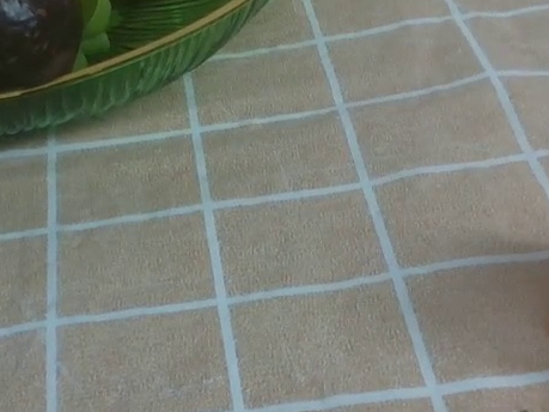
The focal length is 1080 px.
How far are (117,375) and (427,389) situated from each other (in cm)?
7.9

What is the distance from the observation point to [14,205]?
0.335 meters

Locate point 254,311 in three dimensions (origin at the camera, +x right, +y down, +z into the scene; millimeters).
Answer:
(-5, 29, 297)

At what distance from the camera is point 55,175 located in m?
0.344

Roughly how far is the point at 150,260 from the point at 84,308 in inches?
0.99

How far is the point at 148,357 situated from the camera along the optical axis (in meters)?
0.287

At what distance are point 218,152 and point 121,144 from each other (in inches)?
1.30

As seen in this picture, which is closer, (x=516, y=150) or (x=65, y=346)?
(x=65, y=346)

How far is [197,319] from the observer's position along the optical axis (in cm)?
29.5

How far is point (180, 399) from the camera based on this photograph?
0.904 feet

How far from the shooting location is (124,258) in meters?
0.315

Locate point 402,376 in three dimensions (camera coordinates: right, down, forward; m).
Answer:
(0.032, 0.043, 0.278)

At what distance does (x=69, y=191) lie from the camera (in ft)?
1.110

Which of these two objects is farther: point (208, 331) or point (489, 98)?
point (489, 98)

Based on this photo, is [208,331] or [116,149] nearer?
[208,331]

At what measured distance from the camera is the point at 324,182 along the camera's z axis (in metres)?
0.335

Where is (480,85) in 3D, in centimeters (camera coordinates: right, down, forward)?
(6.6, -3.9, 36.5)

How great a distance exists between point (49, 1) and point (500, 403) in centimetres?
17.5

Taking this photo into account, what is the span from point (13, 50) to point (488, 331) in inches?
6.25

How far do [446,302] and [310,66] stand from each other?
11.6cm

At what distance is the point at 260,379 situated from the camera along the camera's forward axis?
0.279 meters
